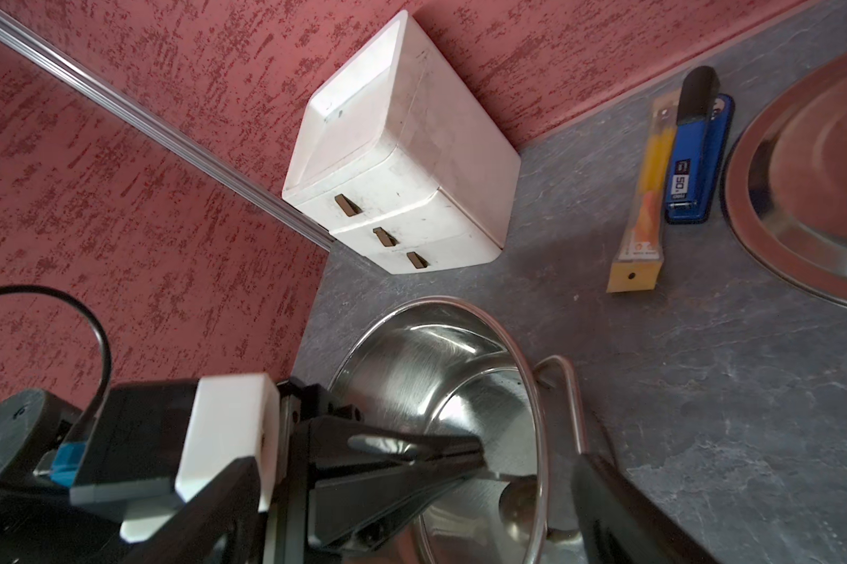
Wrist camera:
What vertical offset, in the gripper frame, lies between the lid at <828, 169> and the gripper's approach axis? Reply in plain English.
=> Looks like 26 millimetres up.
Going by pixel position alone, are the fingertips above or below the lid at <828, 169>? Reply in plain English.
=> In the image, the fingertips are below the lid at <828, 169>.
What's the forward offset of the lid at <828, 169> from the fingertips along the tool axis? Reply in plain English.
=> Around 246 millimetres to go.
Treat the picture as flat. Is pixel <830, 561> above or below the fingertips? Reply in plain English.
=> Pixel <830, 561> appears below the fingertips in the picture.
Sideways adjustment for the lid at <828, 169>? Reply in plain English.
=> It comes to 349 millimetres right.
